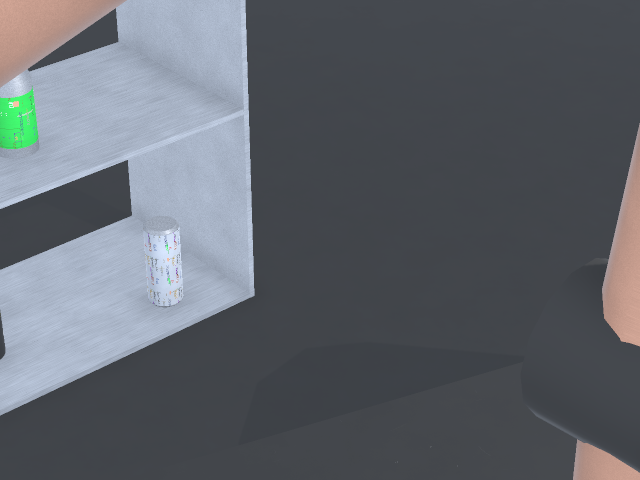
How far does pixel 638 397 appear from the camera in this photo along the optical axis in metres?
0.81

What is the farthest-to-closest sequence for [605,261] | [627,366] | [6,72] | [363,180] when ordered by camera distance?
[363,180], [605,261], [627,366], [6,72]

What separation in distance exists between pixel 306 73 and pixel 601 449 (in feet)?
7.41

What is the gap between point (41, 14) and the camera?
419 mm

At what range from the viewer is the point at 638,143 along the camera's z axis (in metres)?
0.80

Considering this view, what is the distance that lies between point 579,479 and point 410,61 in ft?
7.46

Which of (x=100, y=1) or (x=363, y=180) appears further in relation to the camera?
(x=363, y=180)

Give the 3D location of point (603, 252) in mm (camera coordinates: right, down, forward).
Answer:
(454, 20, 2491)

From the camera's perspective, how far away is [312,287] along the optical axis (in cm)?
240.7

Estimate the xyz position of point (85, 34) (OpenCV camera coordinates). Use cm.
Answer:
(-48.6, -42.6, 322.2)

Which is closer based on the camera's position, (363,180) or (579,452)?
(579,452)

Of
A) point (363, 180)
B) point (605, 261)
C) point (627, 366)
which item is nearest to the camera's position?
point (627, 366)

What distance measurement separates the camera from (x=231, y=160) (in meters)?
2.29

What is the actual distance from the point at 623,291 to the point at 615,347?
3.0cm

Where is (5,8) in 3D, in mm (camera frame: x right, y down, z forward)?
(-82, -61, 407)

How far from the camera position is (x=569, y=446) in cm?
111.8

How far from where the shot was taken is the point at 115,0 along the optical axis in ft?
1.47

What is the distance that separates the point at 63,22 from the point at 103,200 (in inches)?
87.79

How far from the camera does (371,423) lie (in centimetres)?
114.2

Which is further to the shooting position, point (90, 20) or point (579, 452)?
point (579, 452)

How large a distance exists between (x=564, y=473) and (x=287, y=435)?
20.0cm

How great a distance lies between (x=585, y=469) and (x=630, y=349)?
9.2 centimetres

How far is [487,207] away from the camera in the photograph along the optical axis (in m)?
2.61
